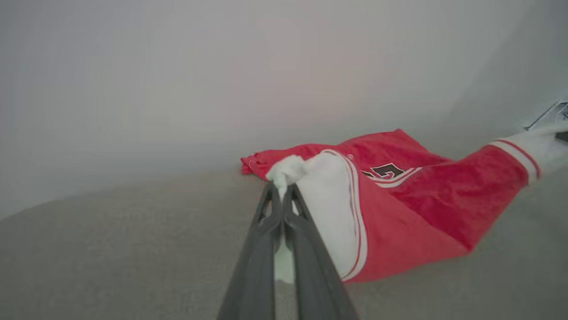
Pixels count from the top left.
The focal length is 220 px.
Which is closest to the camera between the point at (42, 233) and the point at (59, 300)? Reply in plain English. Should be the point at (59, 300).
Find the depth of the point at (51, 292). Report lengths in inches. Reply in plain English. I'd estimate 8.3 inches.
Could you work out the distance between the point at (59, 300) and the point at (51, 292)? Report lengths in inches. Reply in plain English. 0.7 inches or so.
